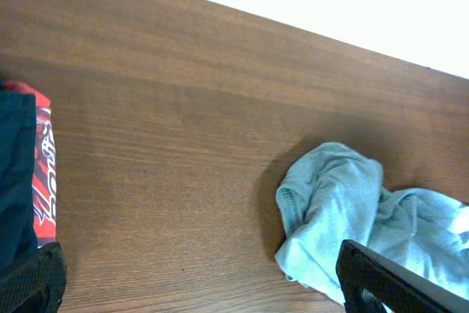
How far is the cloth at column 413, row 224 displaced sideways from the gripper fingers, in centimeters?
right: 29.2

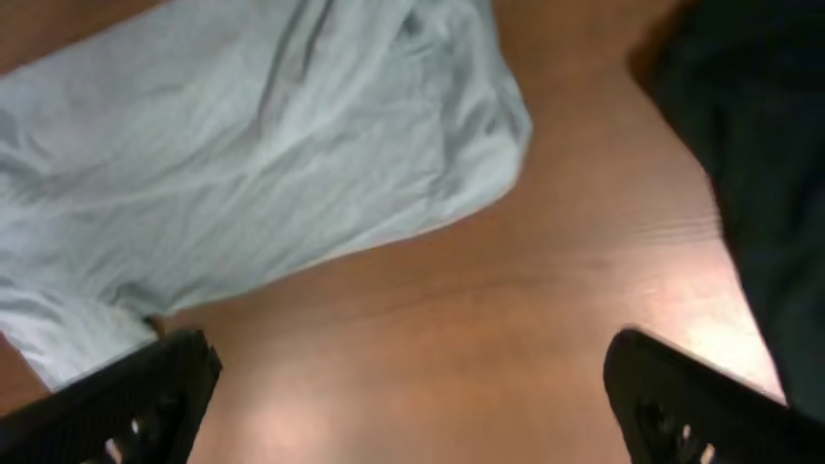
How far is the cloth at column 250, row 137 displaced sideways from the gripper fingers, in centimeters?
left: 12.3

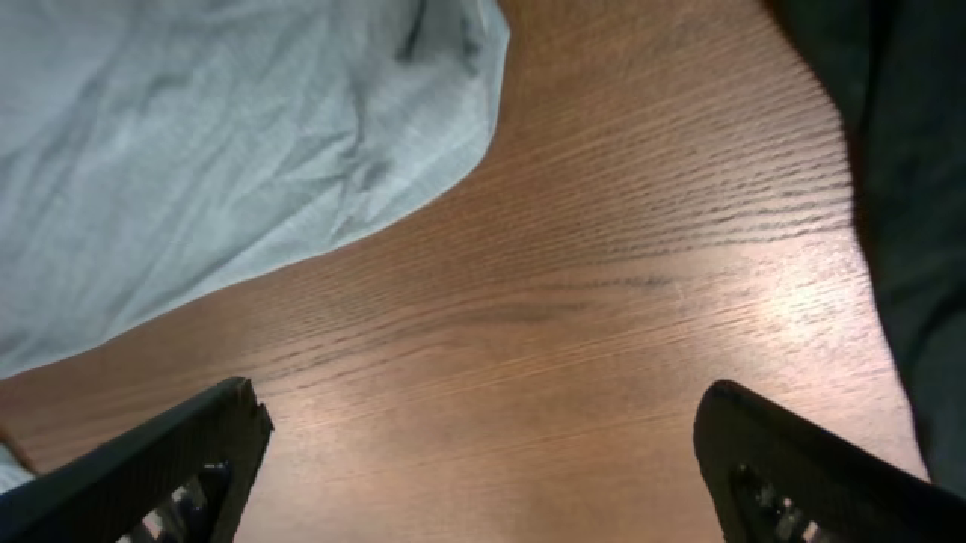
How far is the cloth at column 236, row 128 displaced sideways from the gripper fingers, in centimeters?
left: 9.5

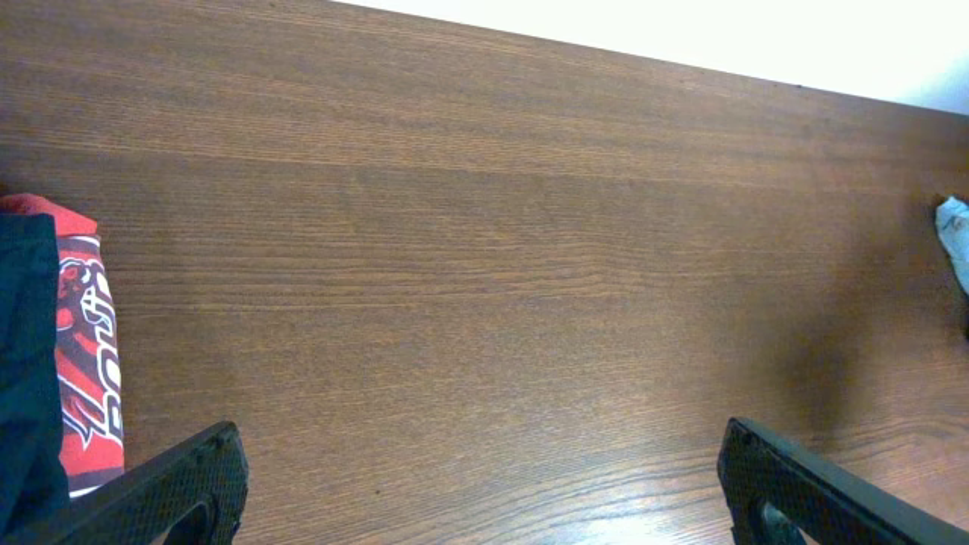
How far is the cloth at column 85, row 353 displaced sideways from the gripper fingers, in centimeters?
left: 19.3

